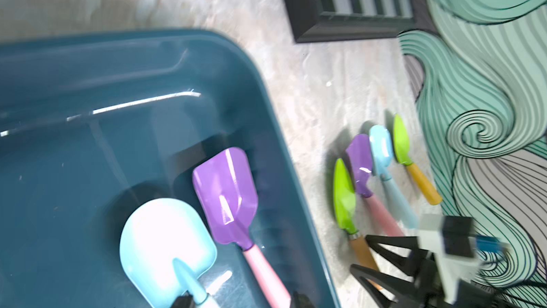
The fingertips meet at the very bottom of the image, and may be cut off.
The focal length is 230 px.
**State whether the pink handle seen at 275,292 appears left or right of the gripper.
A: left
B: right**
B

**Along the approach direction, how far is the pink handle seen at 275,292 past the fingertips?
A: 199 mm
B: 106 mm**
B

